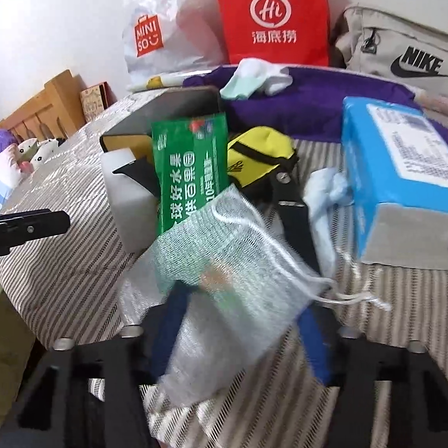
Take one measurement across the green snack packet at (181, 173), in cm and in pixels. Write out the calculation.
Real size ≈ 4.6 cm
Edge pixels: (156, 175), (226, 170)
Size in pixels = sqrt((226 - 156)^2 + (175 - 170)^2) = 70 px
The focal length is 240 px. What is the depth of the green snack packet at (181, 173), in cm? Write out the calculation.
Distance = focal length * real size / size in pixels = 240 * 4.6 / 70 = 15.8 cm
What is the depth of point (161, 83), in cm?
46.5
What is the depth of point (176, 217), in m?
0.14
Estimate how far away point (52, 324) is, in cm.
13.5
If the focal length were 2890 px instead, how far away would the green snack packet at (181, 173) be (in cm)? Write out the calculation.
Distance = focal length * real size / size in pixels = 2890 * 4.6 / 70 = 189.9 cm
